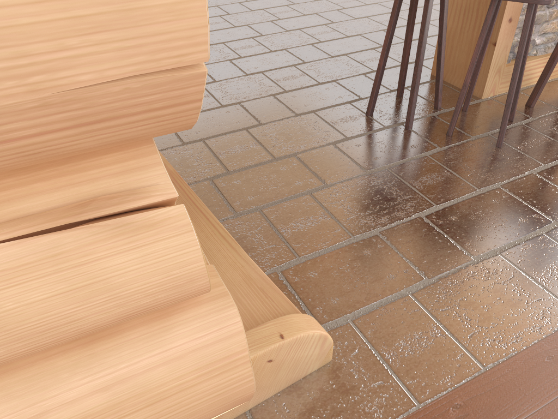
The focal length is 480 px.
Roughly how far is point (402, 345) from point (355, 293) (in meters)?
0.30

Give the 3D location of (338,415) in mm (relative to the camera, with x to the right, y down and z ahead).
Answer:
(196, 682, 1602)

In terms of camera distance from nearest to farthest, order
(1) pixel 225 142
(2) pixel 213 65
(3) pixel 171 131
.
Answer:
(3) pixel 171 131 < (1) pixel 225 142 < (2) pixel 213 65

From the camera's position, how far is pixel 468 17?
340 cm

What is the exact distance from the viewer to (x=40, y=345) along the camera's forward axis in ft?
2.24

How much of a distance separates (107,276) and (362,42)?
4.27 meters

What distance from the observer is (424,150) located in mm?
2939

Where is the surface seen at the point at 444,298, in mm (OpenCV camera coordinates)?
(685, 369, 2000)

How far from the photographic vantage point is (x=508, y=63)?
3493 mm

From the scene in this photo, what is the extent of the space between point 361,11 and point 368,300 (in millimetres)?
4203

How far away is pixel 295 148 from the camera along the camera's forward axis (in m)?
2.98

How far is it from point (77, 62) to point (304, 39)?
173 inches

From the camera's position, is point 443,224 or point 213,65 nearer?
point 443,224

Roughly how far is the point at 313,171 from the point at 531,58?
2060 millimetres

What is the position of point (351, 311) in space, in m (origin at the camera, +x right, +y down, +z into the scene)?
(0.29, 0.41, 1.95)

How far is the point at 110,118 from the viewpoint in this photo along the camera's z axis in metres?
0.56

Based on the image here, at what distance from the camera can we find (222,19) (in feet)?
16.7

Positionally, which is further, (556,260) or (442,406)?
(556,260)

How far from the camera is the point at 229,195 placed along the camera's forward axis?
8.52 feet

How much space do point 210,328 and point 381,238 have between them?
158cm

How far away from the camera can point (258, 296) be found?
176 centimetres

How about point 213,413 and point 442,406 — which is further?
point 442,406

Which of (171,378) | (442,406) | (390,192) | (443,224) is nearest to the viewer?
(171,378)
